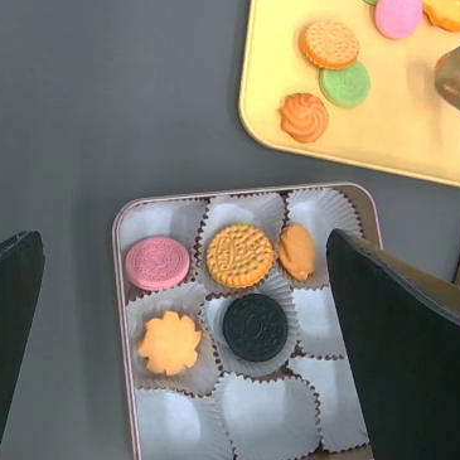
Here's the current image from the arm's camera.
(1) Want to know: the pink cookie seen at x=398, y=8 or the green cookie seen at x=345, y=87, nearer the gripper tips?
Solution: the green cookie
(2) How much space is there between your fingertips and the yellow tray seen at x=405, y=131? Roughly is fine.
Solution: 341 mm
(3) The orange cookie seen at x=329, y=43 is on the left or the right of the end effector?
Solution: right
